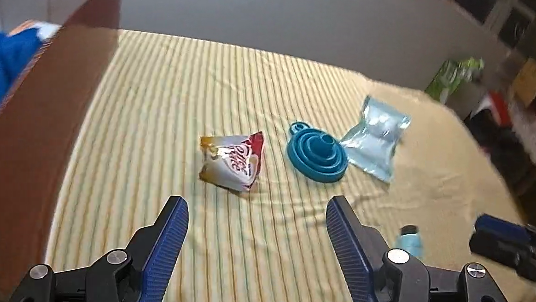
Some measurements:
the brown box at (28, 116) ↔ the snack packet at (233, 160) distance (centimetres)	15
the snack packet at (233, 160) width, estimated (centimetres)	5
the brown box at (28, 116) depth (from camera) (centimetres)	12
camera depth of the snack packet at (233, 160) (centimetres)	22
